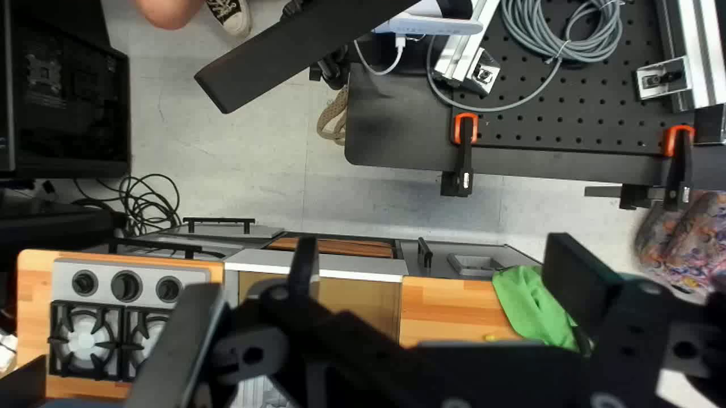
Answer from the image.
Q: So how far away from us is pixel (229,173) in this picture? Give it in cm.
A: 141.0
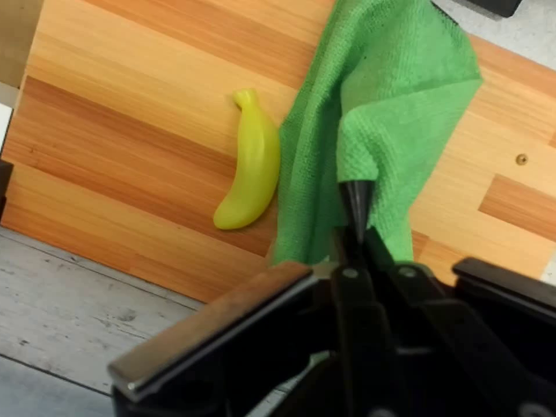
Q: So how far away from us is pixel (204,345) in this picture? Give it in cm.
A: 9.4
